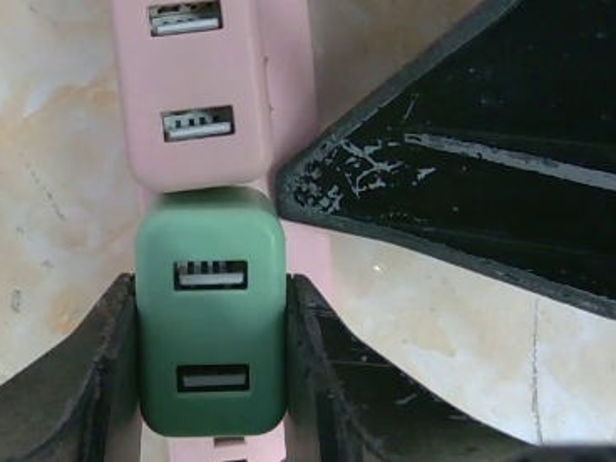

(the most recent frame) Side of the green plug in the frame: left.
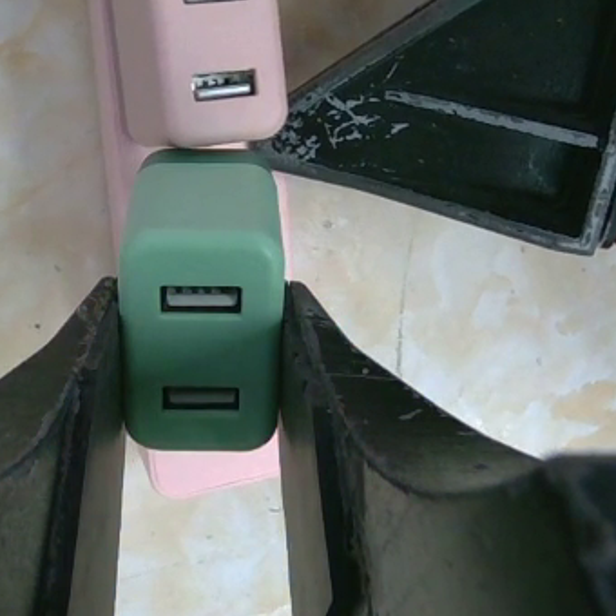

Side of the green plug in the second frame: left.
